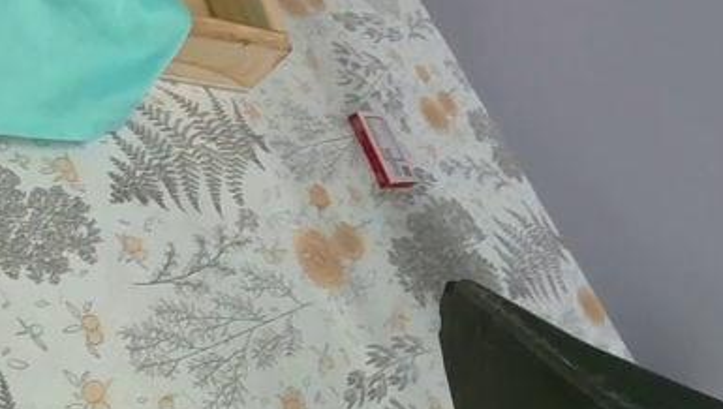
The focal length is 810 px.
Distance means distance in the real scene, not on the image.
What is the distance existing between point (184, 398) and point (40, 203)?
0.428 ft

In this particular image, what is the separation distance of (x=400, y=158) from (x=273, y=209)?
6.87 inches

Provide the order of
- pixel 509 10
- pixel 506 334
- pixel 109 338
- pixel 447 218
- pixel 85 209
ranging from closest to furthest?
pixel 506 334 < pixel 109 338 < pixel 85 209 < pixel 447 218 < pixel 509 10

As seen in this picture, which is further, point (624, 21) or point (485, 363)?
point (624, 21)

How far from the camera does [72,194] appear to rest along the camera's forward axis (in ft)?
1.421

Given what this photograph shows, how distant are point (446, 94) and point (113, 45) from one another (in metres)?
0.444

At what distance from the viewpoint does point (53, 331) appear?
38.4 cm

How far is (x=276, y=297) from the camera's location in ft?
1.688

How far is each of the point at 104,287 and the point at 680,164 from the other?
0.637 m

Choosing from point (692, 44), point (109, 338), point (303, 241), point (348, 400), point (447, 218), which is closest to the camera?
point (109, 338)

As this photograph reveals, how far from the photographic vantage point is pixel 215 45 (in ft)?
1.717

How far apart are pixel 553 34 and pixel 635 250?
24.4 cm

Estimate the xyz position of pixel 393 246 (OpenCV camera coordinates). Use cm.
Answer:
(2.1, 3.2, 63.5)

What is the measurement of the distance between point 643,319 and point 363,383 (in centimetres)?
47.1

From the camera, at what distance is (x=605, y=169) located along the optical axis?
903 mm

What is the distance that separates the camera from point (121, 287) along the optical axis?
0.428m

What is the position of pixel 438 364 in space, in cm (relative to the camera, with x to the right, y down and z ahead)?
(5.2, 11.5, 60.2)

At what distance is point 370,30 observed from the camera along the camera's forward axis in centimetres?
79.1

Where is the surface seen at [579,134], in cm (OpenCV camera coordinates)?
(22.6, -7.6, 91.2)

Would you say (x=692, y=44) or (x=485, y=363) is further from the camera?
(x=692, y=44)

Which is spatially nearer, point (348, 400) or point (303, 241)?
point (348, 400)

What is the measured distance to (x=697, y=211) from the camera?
2.826 ft

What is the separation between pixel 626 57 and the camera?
2.876 feet
